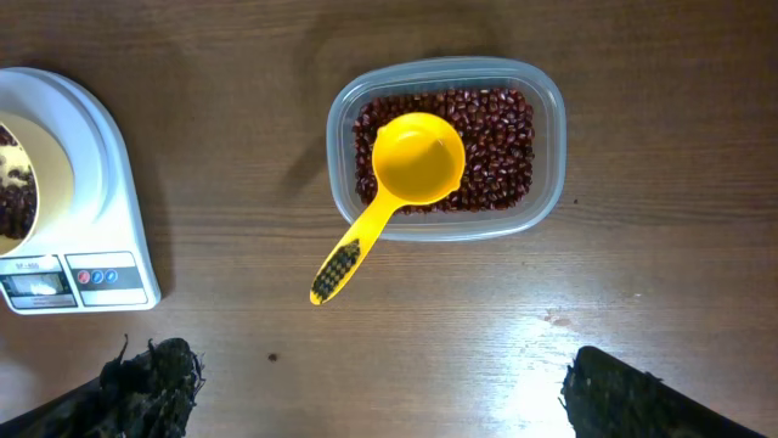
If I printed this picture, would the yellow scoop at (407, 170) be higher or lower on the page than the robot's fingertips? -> Higher.
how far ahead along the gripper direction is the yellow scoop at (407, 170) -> 7.6 inches.
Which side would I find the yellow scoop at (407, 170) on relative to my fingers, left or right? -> Right.
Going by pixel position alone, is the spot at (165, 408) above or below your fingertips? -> Below.
